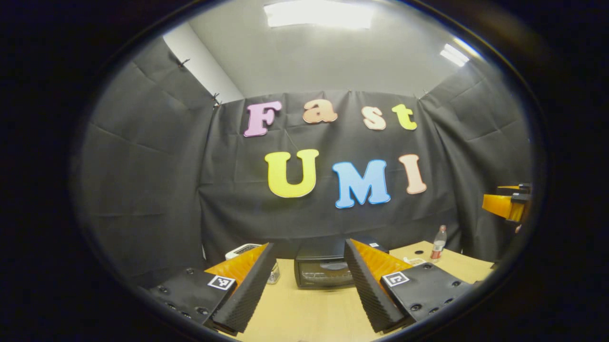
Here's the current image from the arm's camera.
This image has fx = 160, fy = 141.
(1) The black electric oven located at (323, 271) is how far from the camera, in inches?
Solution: 18.2
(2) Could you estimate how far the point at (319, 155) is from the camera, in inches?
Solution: 39.6
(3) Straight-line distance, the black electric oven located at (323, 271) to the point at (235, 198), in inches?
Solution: 29.3
